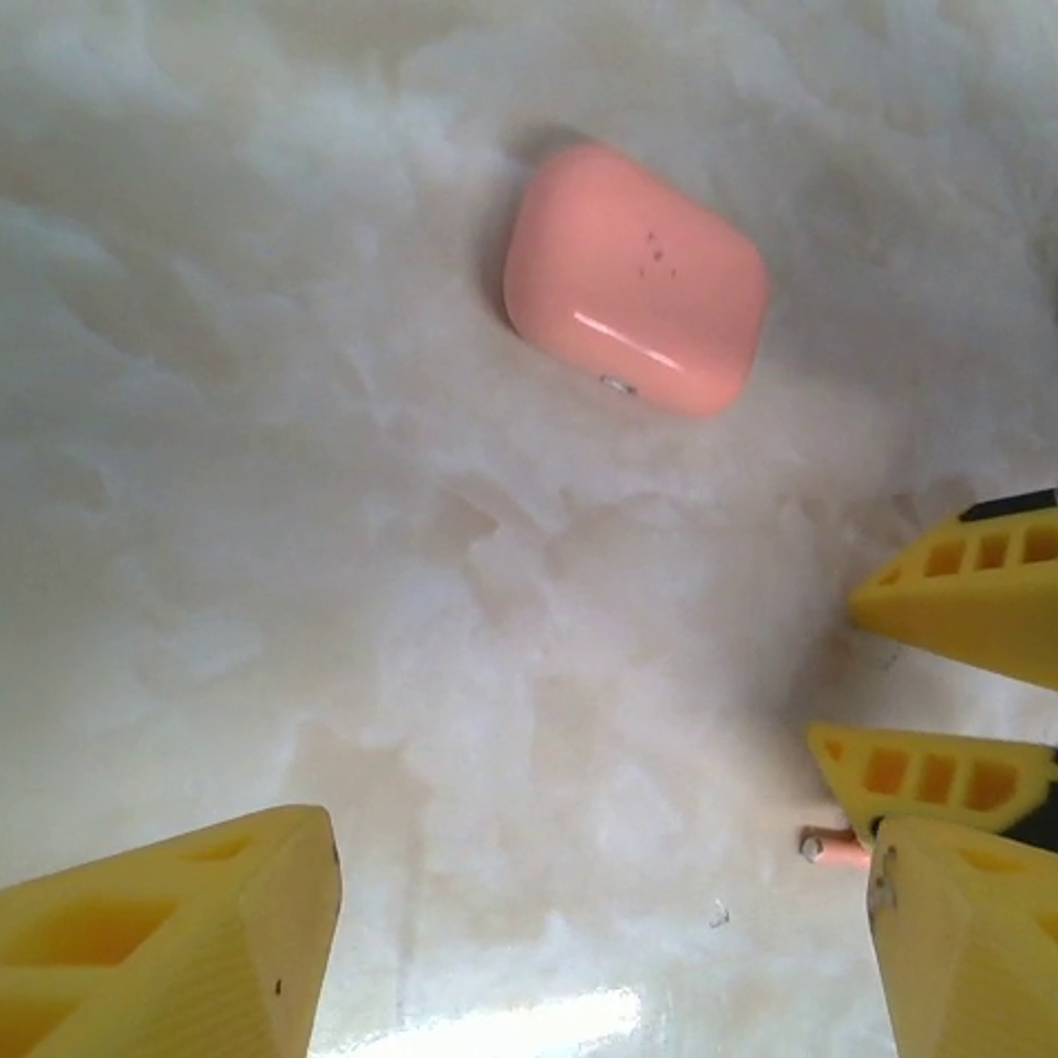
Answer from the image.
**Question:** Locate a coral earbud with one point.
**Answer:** x=831, y=842

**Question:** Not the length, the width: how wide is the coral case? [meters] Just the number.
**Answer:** 0.058

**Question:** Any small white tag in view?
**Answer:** no

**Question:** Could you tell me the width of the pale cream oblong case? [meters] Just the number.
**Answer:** can't see any pale cream oblong case

